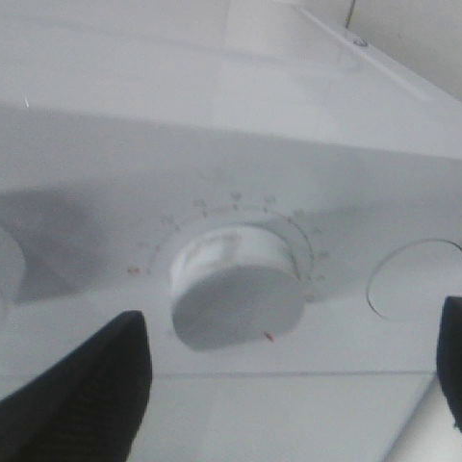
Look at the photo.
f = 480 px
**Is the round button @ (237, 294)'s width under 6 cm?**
yes

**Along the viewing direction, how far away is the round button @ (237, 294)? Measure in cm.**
About 12.3 cm from the camera.

